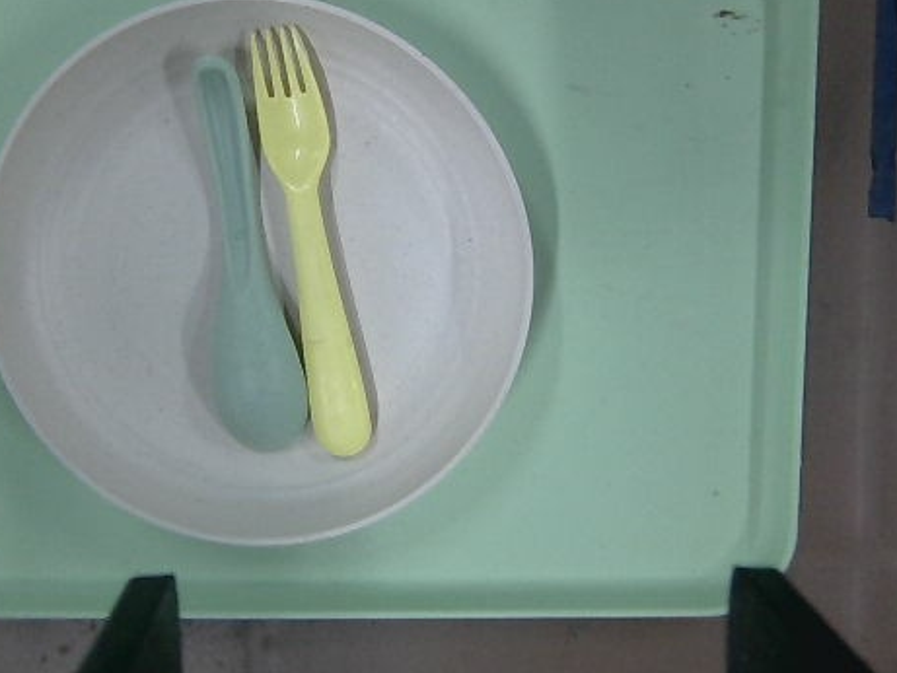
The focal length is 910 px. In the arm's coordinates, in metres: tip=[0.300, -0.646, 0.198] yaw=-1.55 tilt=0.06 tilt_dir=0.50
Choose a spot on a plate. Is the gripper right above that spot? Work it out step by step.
Plate: pixel (98, 224)
Where the gripper would land: (426, 386)
Gap right in the image ≈ -0.123 m
Gap up in the image ≈ 0.066 m
Image right, in the arm's axes = (cos(yaw), sin(yaw)) = (cos(-1.55), sin(-1.55)) = (0.021, -1.000)
Image up, in the arm's axes = (-sin(yaw), cos(yaw)) = (1.000, 0.021)
Move = gap right × image right + gap up × image up = -0.123 × (0.021, -1.000) + 0.066 × (1.000, 0.021) = (0.063, 0.124) m
Goal = tip + move = (0.300, -0.646) + (0.063, 0.124) = (0.363, -0.522) m
Length of the move = √(0.063² + 0.124²) = 0.139 m
Lined up (within 0.02 m)? 0.139 ≥ 0.02, so no
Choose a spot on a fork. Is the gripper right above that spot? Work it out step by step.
Fork: pixel (292, 123)
Where the gripper would land: (426, 386)
Gap right in the image ≈ -0.047 m
Gap up in the image ≈ 0.101 m
Image right, in the arm's axes = (cos(yaw), sin(yaw)) = (cos(-1.55), sin(-1.55)) = (0.021, -1.000)
Image up, in the arm's axes = (-sin(yaw), cos(yaw)) = (1.000, 0.021)
Move = gap right × image right + gap up × image up = -0.047 × (0.021, -1.000) + 0.101 × (1.000, 0.021) = (0.100, 0.049) m
Goal = tip + move = (0.300, -0.646) + (0.100, 0.049) = (0.400, -0.597) m
Length of the move = √(0.100² + 0.049²) = 0.111 m
Lined up (within 0.02 m)? 0.111 ≥ 0.02, so no
